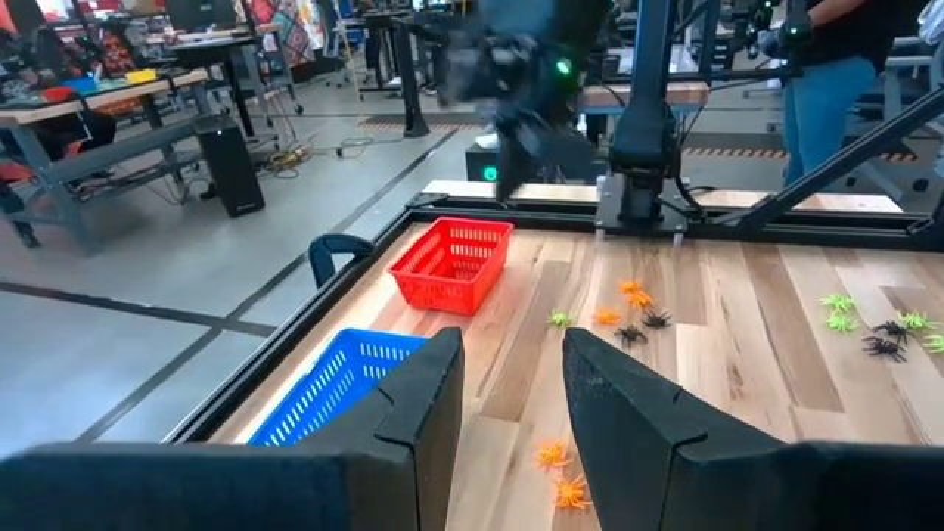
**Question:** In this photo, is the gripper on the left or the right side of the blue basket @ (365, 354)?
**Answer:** Right.

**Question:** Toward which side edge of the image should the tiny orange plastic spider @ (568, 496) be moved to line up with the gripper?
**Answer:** Left.

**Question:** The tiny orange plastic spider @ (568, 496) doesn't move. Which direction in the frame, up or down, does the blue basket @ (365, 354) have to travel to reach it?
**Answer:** Down.

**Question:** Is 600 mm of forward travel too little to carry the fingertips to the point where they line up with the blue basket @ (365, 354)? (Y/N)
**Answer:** N.

